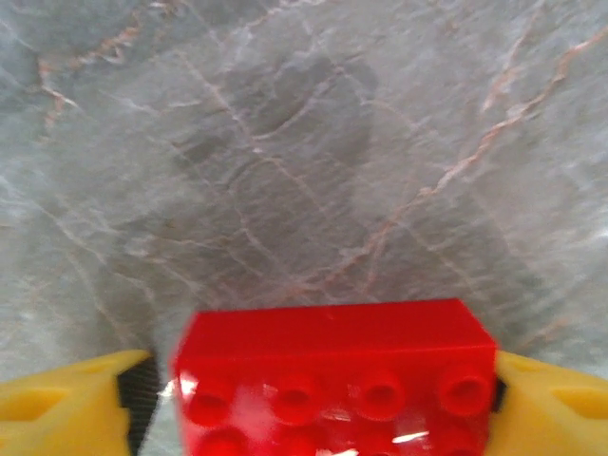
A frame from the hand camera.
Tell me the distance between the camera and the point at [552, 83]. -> 3.0 inches.
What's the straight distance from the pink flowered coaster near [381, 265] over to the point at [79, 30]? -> This photo doesn't show any pink flowered coaster.
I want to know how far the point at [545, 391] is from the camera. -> Close to 2.7 inches.
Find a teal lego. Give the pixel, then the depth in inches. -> I can't spot any teal lego.
